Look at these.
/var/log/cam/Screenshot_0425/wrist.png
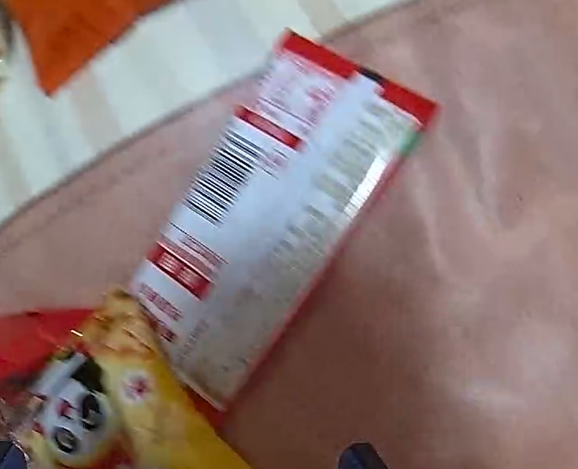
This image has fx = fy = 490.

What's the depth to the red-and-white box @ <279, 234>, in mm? About 170 mm
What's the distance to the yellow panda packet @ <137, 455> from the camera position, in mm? About 158 mm
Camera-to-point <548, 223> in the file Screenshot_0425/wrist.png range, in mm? About 170 mm
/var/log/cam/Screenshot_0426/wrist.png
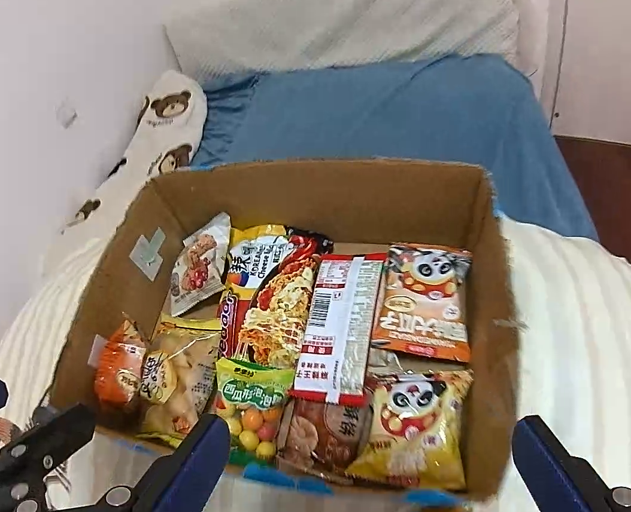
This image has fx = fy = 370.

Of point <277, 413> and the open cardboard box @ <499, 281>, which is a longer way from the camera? Point <277, 413>
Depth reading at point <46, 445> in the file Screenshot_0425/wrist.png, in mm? About 163 mm
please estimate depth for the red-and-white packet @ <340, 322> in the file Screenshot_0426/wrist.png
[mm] About 292 mm
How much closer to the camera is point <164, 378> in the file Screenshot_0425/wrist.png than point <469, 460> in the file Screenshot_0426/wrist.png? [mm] 43 mm
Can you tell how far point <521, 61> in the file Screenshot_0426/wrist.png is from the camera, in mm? About 1288 mm
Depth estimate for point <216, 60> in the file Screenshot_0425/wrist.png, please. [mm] About 173 mm
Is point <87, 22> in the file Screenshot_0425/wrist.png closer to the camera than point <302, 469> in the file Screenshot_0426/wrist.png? Yes
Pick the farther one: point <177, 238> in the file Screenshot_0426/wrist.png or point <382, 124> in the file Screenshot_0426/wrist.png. Point <382, 124> in the file Screenshot_0426/wrist.png
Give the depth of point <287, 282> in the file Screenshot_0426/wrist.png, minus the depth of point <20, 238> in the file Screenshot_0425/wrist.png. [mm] 155 mm
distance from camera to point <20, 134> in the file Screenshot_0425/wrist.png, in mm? About 175 mm
